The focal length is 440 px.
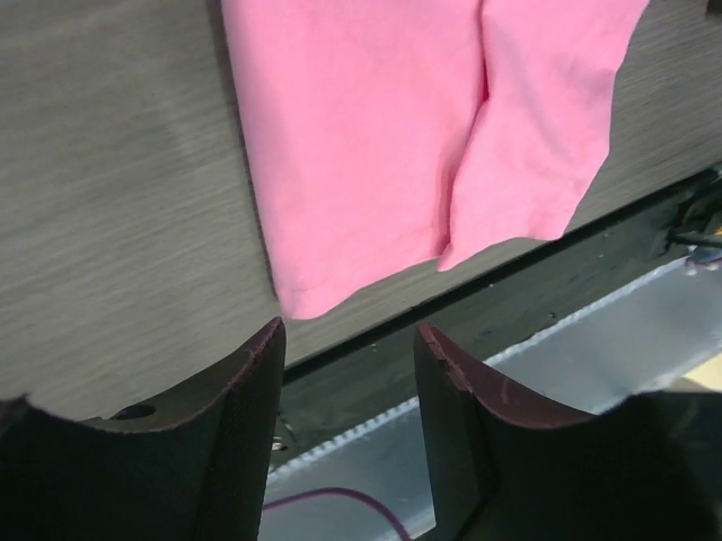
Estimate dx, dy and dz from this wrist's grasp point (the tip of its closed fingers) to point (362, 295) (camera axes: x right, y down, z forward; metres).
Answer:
(0.004, -0.003, 0.146)

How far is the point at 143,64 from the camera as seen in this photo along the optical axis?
6.35 inches

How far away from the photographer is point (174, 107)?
175 mm

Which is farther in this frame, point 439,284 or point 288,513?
point 288,513

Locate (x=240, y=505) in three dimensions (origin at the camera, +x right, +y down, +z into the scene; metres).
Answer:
(-0.025, 0.047, 0.089)

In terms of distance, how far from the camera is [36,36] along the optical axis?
0.144 m

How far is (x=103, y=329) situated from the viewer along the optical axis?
8.83 inches

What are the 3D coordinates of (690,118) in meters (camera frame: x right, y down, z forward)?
(0.252, -0.118, 0.335)

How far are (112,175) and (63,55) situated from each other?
1.81 inches

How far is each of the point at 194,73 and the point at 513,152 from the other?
0.172 metres

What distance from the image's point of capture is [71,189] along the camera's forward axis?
0.177 meters

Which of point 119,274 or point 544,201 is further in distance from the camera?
point 544,201

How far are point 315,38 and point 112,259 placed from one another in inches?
5.26

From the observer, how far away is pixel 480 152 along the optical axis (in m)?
0.244

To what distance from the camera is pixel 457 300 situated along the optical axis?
0.348 m

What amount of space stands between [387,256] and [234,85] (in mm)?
132

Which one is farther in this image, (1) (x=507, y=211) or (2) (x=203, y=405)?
(1) (x=507, y=211)

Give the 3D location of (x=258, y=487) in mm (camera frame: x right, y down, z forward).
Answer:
(-25, 52, 106)

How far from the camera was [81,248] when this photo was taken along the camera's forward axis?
0.194 metres

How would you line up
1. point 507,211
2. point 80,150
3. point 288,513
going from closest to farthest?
point 80,150
point 507,211
point 288,513

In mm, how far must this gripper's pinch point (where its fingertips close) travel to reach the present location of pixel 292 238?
88

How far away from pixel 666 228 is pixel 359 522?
1.589 ft

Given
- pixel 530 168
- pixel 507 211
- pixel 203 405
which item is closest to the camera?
pixel 203 405

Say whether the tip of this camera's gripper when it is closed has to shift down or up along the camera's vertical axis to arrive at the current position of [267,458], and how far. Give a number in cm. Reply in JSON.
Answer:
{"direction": "down", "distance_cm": 3.2}

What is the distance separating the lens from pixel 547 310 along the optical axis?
1.380 feet

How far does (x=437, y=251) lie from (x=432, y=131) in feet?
0.268

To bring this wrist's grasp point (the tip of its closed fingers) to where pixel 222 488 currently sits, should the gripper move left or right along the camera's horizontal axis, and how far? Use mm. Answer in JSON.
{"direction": "left", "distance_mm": 21}
